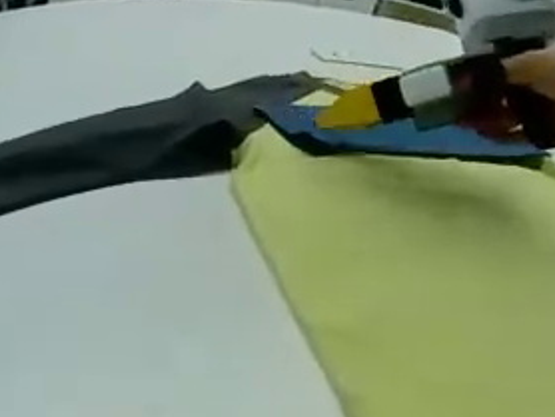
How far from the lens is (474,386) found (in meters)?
0.16

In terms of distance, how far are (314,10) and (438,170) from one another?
810mm

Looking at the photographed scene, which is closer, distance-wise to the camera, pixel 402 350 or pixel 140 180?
pixel 402 350

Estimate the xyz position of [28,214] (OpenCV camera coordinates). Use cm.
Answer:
(-15.7, -0.2, 22.9)

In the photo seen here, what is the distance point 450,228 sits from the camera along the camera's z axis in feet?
0.85

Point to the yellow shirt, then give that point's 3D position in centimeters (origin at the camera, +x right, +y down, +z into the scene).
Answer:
(478, 288), at (11.2, 4.4, 21.4)

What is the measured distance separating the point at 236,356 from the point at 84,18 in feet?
2.63

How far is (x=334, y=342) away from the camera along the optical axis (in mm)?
175

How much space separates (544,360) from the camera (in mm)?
172

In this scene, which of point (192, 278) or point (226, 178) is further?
point (226, 178)

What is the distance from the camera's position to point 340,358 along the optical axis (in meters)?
0.17

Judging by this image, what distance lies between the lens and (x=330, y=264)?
21.8 cm

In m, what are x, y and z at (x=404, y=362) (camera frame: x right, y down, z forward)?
(0.054, 0.067, 0.168)

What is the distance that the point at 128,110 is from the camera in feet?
1.10

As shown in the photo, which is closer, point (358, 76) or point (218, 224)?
point (218, 224)

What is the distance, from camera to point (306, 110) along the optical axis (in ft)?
1.23

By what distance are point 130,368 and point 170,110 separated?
23.5cm

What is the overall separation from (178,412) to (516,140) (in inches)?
11.66
